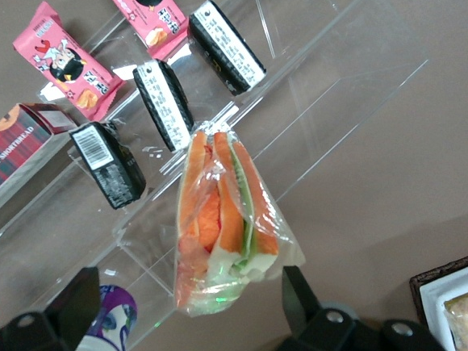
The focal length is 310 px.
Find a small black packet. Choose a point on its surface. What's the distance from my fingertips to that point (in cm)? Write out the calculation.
Where the fingertips would meet: pixel (193, 269), depth ≈ 15.5 cm
Small black packet: pixel (111, 164), depth ≈ 25.2 cm
Ahead = object depth − fingertip depth = 25.2 − 15.5 = 9.7 cm
Right of the fingertips ≈ -7.3 cm
Down from the fingertips ≈ -5.2 cm
Distance = √(ahead² + right² + down²) = √(9.7² + (-7.3)² + (-5.2)²) = 13.2 cm
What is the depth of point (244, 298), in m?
0.432
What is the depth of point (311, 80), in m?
0.395
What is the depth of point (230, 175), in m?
0.185
